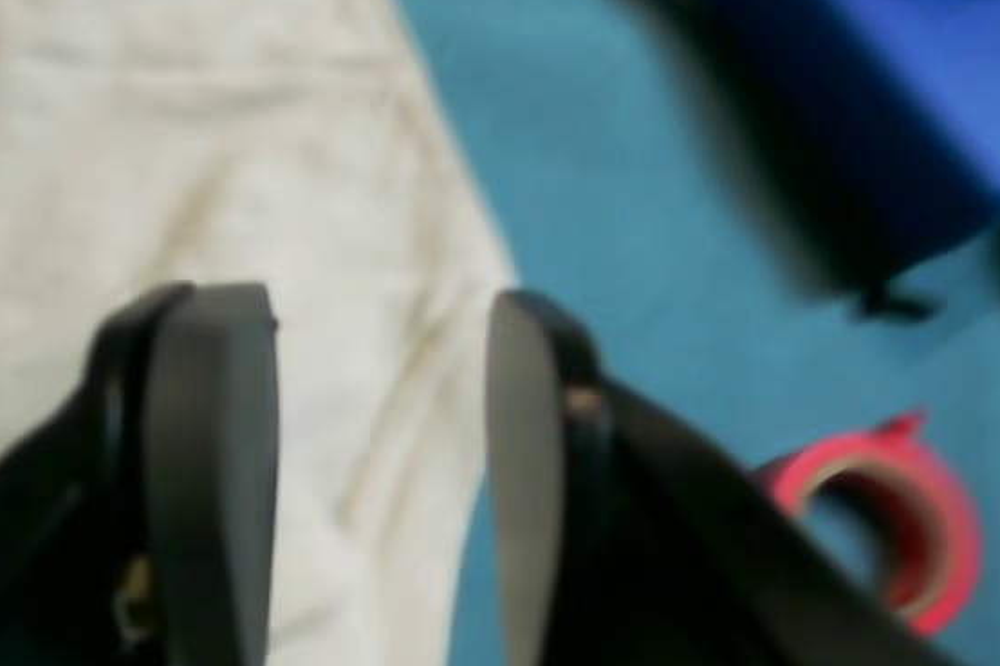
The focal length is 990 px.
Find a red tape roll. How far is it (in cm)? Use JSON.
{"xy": [879, 466], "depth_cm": 21.8}
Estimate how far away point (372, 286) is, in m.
0.227
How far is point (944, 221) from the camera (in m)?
0.220
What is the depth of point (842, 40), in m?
0.217
